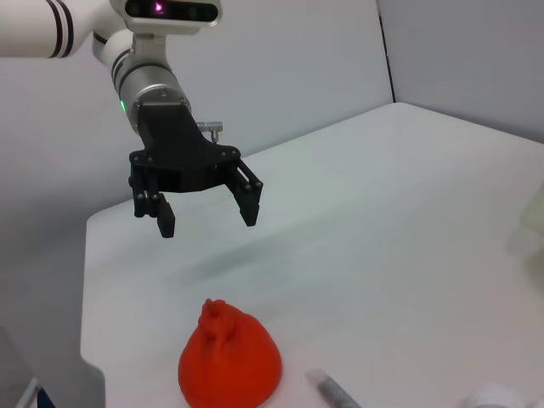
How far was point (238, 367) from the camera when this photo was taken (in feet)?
1.262

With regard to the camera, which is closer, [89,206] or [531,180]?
[531,180]

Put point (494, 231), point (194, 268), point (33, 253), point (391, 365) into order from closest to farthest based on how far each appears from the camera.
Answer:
point (391, 365), point (494, 231), point (194, 268), point (33, 253)

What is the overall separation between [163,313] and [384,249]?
24.0 cm

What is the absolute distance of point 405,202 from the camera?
2.018 ft

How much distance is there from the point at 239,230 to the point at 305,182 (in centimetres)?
13.9

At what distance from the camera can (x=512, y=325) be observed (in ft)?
1.309

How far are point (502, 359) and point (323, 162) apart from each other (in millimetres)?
467

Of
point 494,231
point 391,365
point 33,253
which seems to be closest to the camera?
point 391,365

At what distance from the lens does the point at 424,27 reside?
2.675ft

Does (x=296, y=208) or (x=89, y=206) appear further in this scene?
(x=89, y=206)

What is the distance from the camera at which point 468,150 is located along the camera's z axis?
69.5cm

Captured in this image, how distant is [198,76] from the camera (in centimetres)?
85.6

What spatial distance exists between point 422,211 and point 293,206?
0.565ft

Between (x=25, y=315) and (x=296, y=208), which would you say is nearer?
(x=296, y=208)

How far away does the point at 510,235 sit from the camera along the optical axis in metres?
0.502

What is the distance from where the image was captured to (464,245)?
0.508m

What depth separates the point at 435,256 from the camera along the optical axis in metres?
0.504

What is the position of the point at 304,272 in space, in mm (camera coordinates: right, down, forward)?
(28, 71, 540)

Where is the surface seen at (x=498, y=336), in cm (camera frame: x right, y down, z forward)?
(16.7, 9.9, 39.4)

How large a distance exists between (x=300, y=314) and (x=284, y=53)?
1.798 ft

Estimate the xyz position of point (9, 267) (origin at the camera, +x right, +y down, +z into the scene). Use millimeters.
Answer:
(-445, 104, 864)

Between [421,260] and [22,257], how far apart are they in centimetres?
67.1
